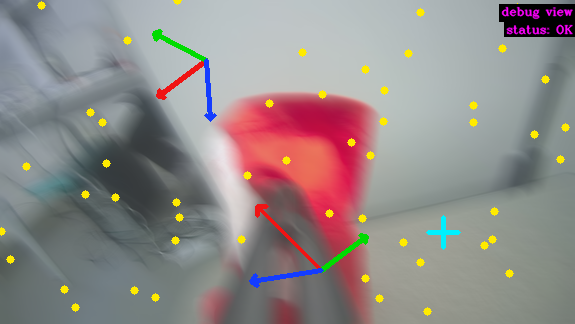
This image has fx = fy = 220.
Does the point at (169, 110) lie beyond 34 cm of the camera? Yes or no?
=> yes
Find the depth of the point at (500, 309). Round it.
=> 26 cm
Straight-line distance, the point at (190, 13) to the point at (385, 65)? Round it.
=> 44 cm
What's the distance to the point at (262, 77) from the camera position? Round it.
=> 52 cm
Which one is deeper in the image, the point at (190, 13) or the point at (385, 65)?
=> the point at (385, 65)
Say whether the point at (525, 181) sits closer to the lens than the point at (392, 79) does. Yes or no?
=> no
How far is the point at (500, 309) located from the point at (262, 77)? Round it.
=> 57 cm
